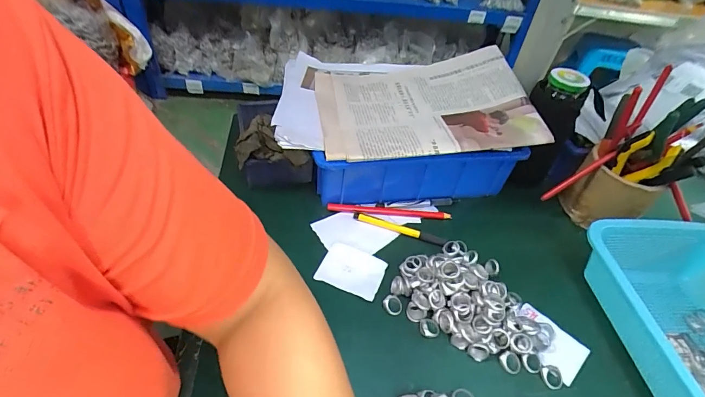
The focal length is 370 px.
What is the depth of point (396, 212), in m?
0.494
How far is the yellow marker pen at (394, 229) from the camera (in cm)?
47.7
